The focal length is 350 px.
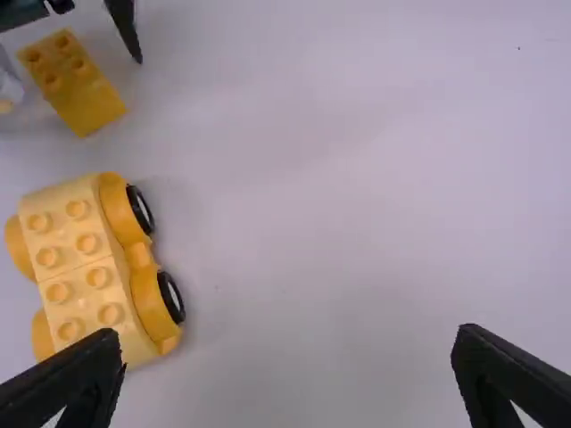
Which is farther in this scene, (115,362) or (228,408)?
(228,408)

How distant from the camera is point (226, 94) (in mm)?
218

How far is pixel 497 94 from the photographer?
237mm

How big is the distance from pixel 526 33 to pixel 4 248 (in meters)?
0.365

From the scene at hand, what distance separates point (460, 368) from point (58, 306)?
0.491ft

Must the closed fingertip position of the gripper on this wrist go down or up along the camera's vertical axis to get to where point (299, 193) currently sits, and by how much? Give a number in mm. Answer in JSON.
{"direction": "up", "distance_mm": 50}

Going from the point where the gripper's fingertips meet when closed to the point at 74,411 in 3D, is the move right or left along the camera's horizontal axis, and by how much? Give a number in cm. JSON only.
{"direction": "left", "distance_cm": 5.0}

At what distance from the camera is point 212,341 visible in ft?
0.600

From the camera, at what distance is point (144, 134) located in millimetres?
208

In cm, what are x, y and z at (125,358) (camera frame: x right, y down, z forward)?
(-7.0, 6.1, 15.0)

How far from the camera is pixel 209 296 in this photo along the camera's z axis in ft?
0.618

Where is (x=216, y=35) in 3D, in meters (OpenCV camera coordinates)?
(-0.046, -0.120, 0.229)

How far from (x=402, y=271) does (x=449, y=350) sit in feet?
0.162

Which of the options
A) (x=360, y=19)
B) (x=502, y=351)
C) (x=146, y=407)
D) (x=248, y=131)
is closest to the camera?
(x=502, y=351)

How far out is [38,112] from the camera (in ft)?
0.673

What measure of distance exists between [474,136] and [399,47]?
79mm

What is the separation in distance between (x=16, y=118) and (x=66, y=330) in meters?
0.139

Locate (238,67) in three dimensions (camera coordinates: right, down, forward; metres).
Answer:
(-0.031, -0.097, 0.224)

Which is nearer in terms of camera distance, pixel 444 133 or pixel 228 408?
pixel 228 408

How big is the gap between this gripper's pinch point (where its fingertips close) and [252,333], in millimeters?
96

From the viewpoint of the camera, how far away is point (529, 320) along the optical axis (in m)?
0.200

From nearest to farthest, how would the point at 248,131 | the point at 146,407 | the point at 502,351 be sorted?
the point at 502,351 < the point at 146,407 < the point at 248,131

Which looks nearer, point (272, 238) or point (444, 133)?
point (272, 238)

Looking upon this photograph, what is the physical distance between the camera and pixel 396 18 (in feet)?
0.804

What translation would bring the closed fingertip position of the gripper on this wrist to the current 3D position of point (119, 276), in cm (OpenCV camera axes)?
(-7.2, -1.0, 5.4)

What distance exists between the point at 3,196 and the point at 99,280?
0.097m

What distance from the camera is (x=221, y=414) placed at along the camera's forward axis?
0.175 metres
